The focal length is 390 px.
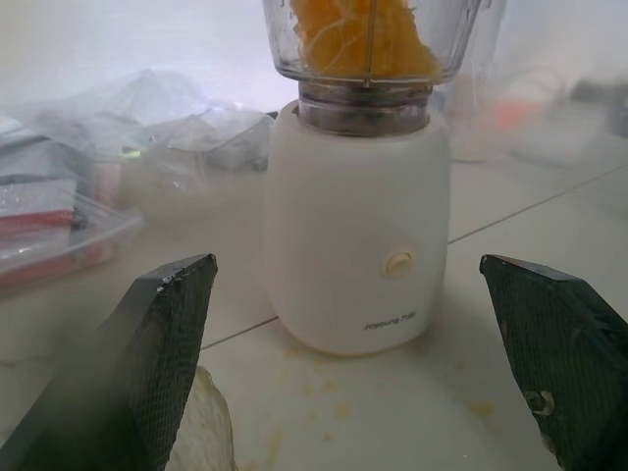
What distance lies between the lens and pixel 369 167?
193 millimetres

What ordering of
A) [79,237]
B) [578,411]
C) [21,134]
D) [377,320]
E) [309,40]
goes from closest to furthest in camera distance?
[578,411]
[309,40]
[377,320]
[79,237]
[21,134]

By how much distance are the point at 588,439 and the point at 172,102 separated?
0.52 m

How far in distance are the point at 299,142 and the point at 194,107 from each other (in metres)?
0.35

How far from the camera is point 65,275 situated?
32.5 cm

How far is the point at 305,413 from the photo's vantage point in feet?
0.73

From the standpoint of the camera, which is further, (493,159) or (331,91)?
(493,159)

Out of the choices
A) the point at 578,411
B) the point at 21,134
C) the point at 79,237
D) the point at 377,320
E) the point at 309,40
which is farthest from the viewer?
the point at 21,134

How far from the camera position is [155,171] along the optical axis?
423 millimetres

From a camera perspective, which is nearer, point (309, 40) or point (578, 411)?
point (578, 411)

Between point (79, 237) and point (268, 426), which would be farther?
point (79, 237)

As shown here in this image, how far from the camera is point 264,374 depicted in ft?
0.80

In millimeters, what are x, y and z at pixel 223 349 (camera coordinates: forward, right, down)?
(261, -59, 76)

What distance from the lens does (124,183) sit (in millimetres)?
422

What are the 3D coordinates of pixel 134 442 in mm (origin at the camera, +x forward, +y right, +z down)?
(61, -28, 33)

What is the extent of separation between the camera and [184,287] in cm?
8.0

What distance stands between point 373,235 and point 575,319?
0.469 ft

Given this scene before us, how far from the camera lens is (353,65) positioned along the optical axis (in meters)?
0.17

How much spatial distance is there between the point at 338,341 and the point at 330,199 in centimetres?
9.5

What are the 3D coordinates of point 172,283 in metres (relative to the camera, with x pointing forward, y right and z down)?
(0.074, -0.027, 0.009)

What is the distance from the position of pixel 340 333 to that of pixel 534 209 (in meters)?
0.29

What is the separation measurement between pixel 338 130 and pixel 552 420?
0.16 meters

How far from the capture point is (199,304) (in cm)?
8.8
